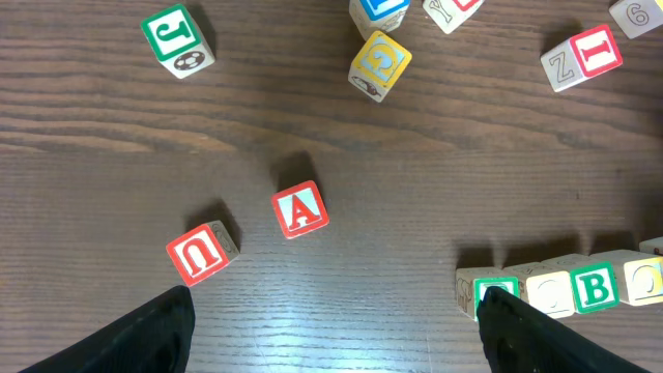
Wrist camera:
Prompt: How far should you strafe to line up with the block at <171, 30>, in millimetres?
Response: Best guess: 104 millimetres left.

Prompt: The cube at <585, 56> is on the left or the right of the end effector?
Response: Right, judging by the image.

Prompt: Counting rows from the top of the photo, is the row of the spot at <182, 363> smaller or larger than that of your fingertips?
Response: The row number is larger for the spot at <182, 363>.

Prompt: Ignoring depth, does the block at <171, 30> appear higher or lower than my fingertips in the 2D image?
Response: In the 2D image, the block at <171, 30> appears higher than the fingertips.

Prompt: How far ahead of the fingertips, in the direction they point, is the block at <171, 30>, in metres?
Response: 0.166 metres more.

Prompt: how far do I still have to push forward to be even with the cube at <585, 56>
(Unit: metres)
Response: The cube at <585, 56> is 0.170 metres ahead.

